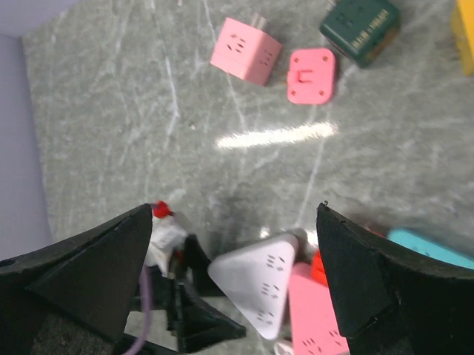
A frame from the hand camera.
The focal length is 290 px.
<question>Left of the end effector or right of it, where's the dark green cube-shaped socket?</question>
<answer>Right</answer>
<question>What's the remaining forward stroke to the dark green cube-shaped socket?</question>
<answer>Approx. 8.4 in</answer>
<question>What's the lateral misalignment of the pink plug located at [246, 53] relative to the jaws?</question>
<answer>Right: 0.3 in</answer>
